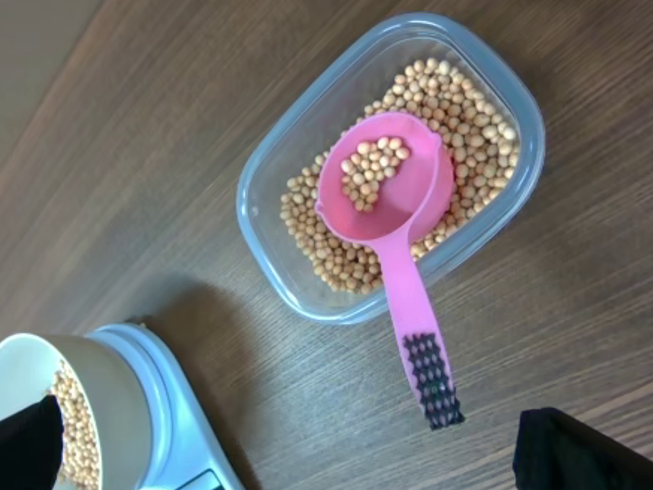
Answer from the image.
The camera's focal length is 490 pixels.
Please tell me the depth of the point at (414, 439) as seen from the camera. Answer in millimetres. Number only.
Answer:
315
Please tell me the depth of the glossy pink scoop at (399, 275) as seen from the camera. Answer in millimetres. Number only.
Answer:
236
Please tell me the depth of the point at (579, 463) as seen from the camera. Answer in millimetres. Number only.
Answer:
80
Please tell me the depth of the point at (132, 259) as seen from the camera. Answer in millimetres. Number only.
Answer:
443
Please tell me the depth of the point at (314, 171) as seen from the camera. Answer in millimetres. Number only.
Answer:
309
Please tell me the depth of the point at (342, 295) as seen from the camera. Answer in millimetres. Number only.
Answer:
289
